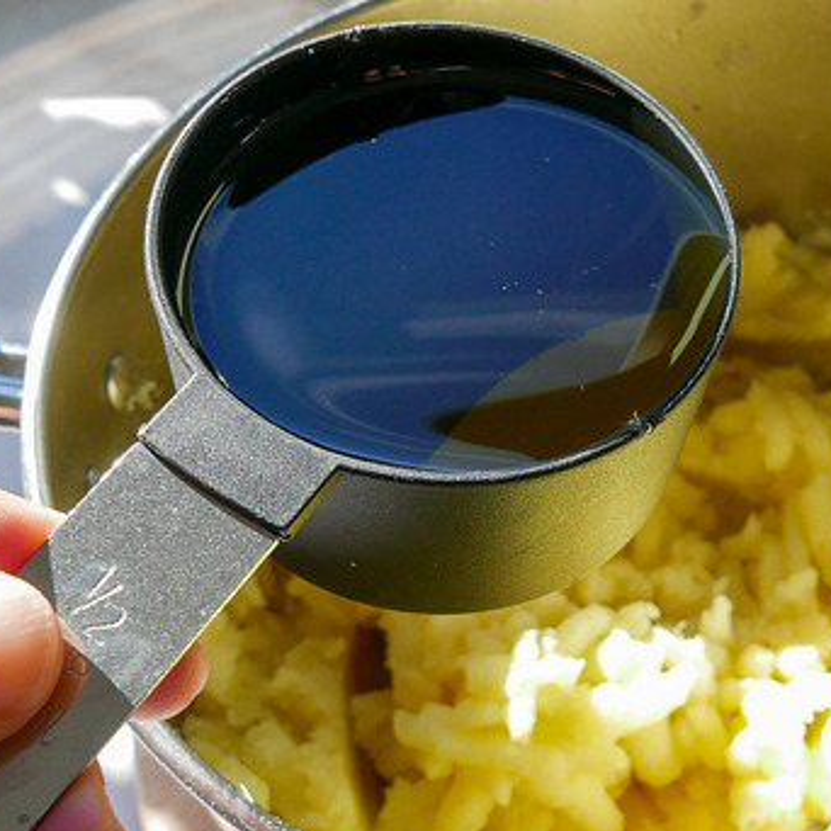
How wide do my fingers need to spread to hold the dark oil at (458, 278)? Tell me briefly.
It measures about 0.068 metres.
